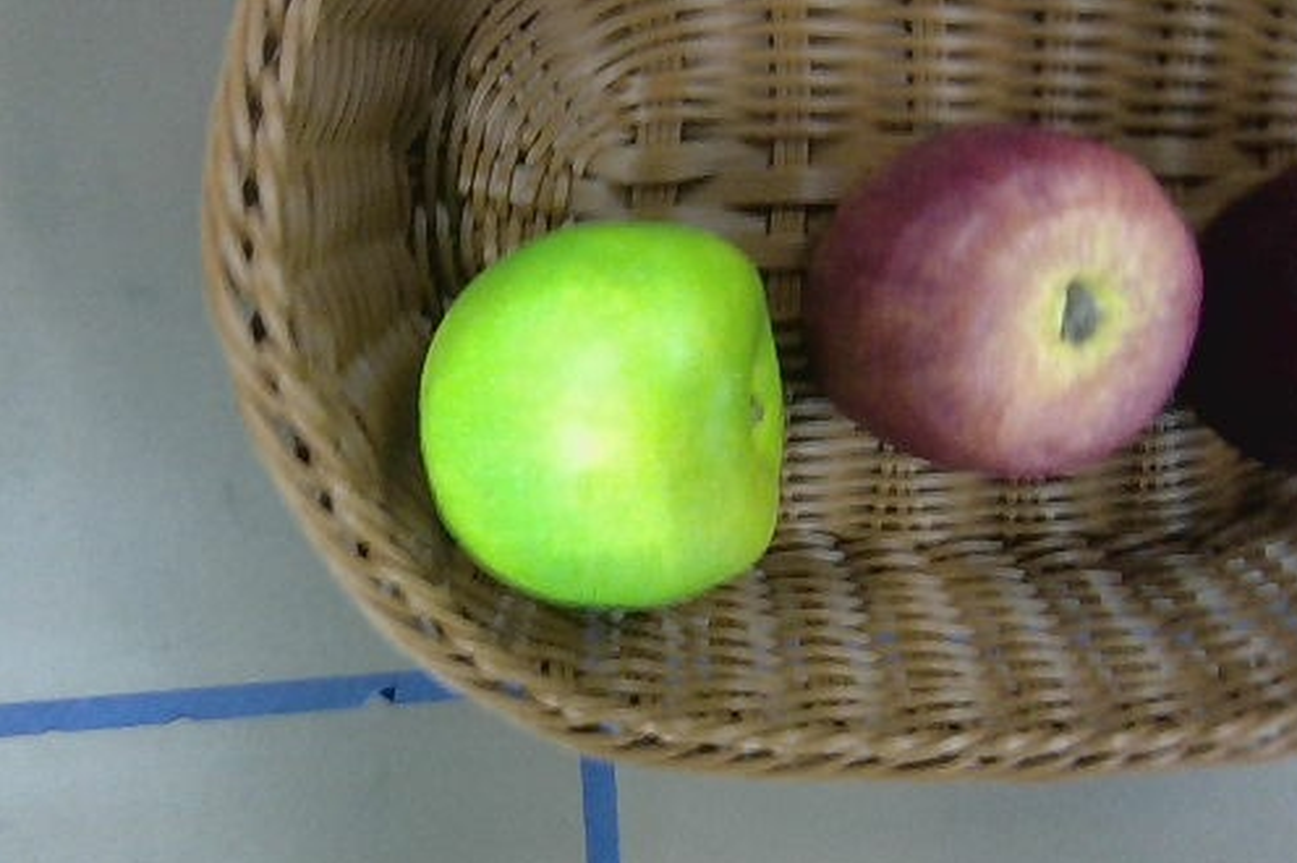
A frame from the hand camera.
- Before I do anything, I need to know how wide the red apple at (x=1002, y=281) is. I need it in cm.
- about 8 centimetres
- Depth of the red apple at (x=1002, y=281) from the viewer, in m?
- about 0.24 metres
